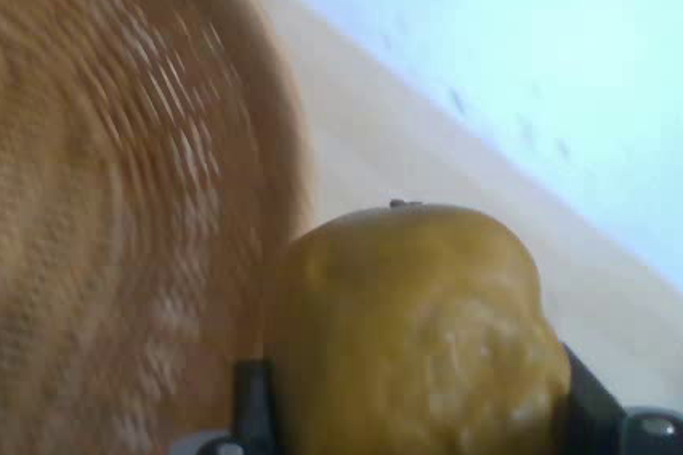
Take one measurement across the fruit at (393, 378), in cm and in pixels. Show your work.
Real size ≈ 4.8 cm
Edge pixels: (274, 378), (569, 378)
Size in the image = 569 − 274 = 295 px
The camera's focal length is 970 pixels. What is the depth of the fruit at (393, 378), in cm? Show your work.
Depth = focal length × real size / size in the image = 970 × 4.8 / 295 = 15.8 cm
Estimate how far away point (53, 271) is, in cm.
34.4
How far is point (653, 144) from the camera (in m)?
0.47
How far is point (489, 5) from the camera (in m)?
0.45
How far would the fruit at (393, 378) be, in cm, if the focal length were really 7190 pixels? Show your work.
Depth = focal length × real size / size in the image = 7190 × 4.8 / 295 = 117.0 cm
